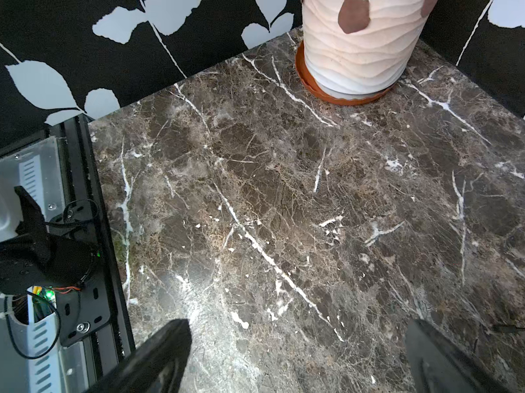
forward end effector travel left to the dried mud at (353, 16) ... 29.6 cm
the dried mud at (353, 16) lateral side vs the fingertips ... Right
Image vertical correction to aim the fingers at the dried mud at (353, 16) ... Up
